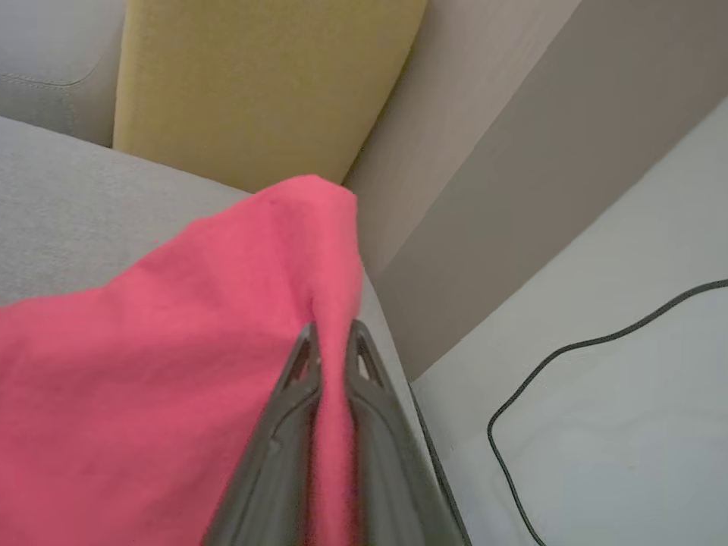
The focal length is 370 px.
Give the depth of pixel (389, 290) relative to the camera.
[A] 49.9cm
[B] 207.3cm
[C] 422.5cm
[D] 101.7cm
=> A
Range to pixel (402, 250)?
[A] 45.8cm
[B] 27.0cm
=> A
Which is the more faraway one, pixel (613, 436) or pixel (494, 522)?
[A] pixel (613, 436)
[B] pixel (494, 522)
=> B
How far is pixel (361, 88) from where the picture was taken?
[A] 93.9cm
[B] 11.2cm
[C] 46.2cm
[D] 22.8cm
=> C
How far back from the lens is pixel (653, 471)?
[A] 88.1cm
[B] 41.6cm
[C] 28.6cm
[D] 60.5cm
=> B
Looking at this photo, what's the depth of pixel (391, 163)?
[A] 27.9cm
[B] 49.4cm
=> B
